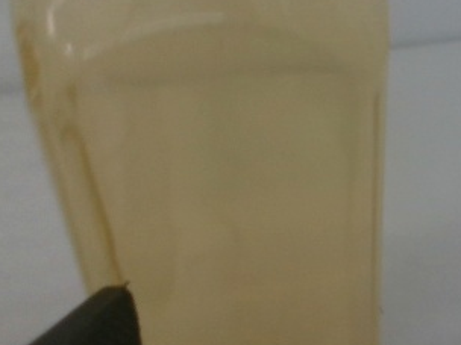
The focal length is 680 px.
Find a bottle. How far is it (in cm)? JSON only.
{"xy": [235, 259], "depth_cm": 24.9}
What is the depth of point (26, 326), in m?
0.225
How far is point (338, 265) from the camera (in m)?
0.244
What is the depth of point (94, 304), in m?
0.107
